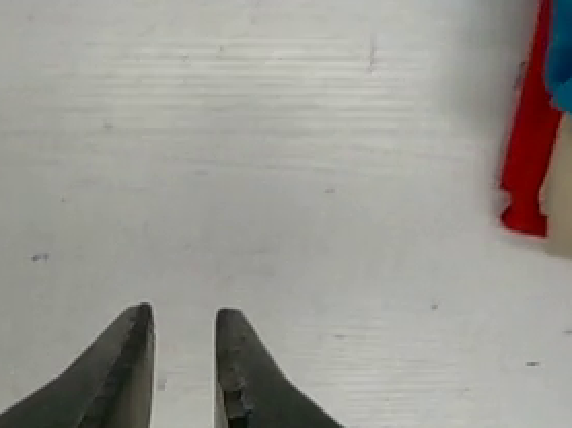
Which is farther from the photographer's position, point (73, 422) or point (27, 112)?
point (27, 112)

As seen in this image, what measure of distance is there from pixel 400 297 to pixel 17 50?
19.7 cm

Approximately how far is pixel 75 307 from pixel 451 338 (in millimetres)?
168

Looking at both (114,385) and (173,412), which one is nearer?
(114,385)

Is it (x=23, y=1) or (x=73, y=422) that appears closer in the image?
(x=73, y=422)

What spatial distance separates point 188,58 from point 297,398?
262 millimetres

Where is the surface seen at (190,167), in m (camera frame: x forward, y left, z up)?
(0.348, 0.042, 0.020)

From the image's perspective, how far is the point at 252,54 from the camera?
1.131ft

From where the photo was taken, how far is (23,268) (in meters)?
0.35

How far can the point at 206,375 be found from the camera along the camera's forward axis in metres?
0.36

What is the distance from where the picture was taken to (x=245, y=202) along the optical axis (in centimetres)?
35.1

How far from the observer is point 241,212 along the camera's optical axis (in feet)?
1.15

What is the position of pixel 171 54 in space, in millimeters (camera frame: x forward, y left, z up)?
(342, 49, 68)

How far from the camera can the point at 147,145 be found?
345 mm

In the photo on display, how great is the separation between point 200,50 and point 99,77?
0.146ft

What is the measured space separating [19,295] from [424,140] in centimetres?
19.0

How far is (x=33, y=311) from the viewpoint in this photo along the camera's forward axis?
350mm

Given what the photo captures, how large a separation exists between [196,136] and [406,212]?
9.7cm

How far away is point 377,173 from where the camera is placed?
35.4cm

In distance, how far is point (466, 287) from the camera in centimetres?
36.3

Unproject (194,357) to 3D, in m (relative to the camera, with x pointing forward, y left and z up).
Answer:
(0.358, 0.041, -0.064)
